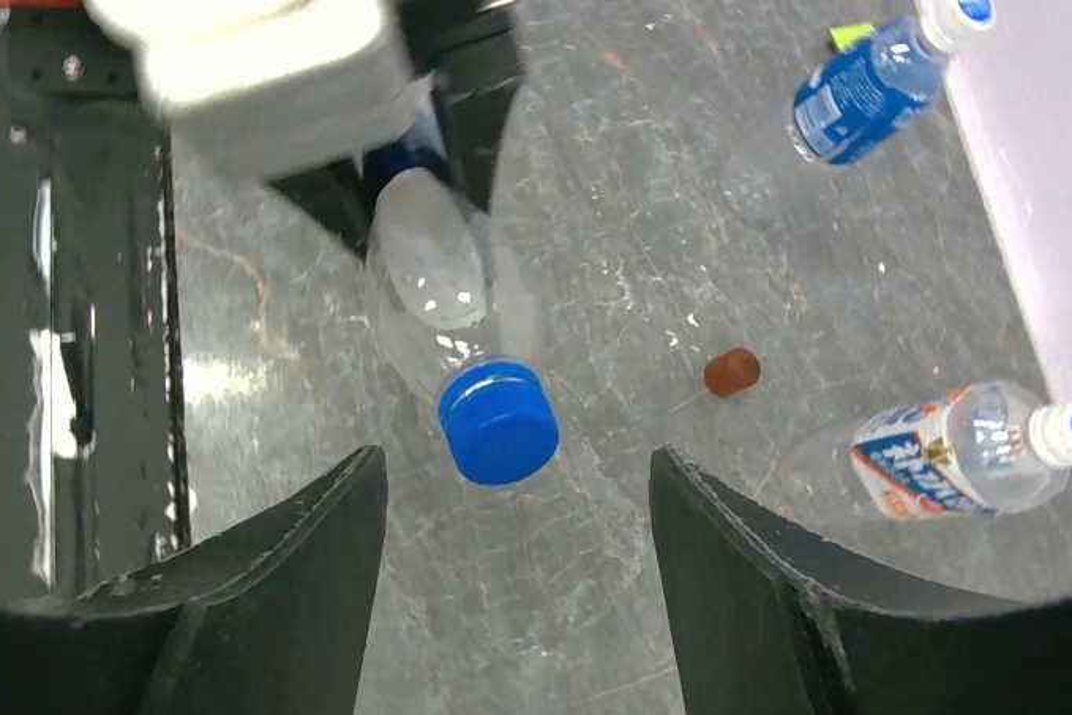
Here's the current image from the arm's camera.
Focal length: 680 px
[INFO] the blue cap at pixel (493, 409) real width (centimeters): 3.0
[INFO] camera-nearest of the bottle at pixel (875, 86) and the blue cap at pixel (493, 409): blue cap
